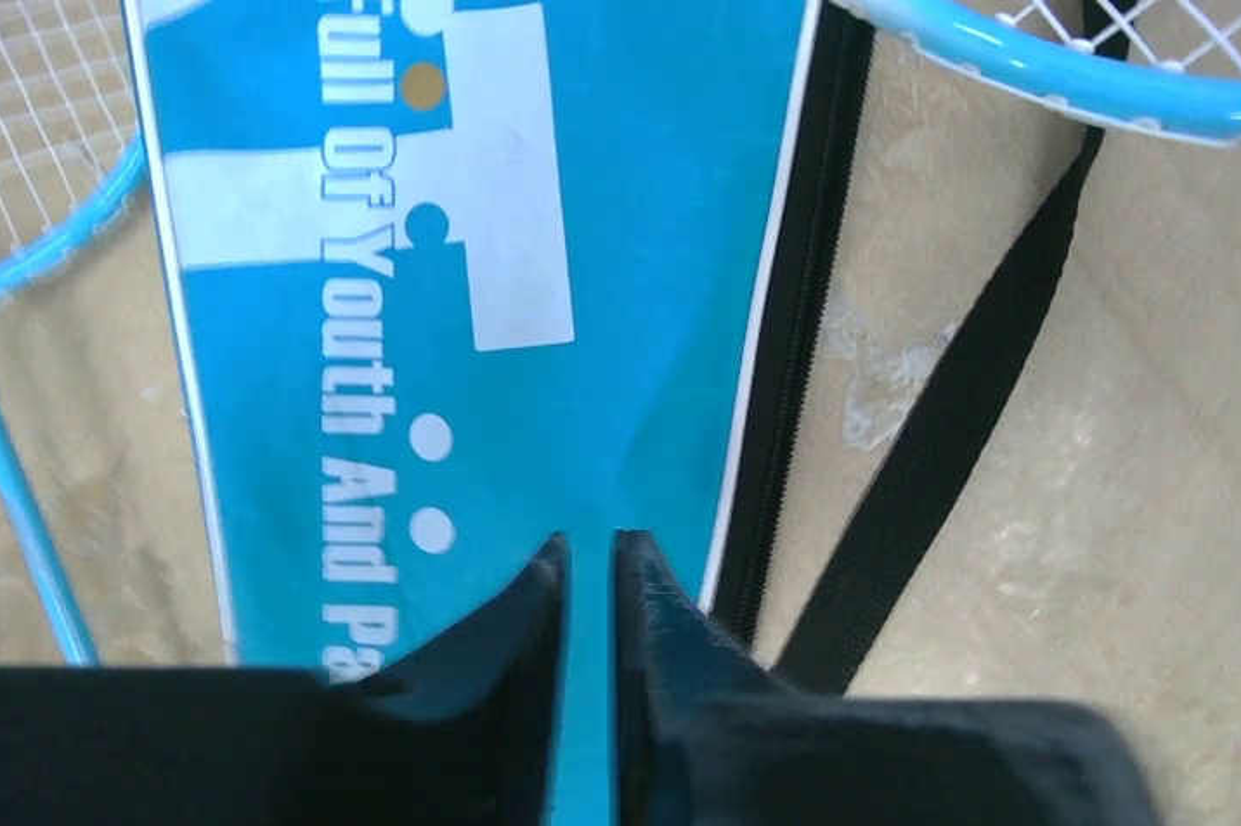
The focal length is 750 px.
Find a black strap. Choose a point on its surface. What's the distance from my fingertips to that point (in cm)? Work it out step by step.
Where the fingertips would meet: at (606, 548), depth ≈ 14.8 cm
Black strap: at (902, 511), depth ≈ 18.1 cm
Forward = object depth − fingertip depth = 18.1 − 14.8 = 3.3 cm
Right of the fingertips ≈ 7.0 cm
Down from the fingertips ≈ -0.3 cm
Distance = √(forward² + right² + down²) = √(3.3² + 7.0² + (-0.3)²) = 7.7 cm
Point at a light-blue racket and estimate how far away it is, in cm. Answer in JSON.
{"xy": [19, 148], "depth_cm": 21.4}
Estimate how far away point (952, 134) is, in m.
0.171
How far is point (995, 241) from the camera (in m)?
0.172
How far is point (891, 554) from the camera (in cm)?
18.2
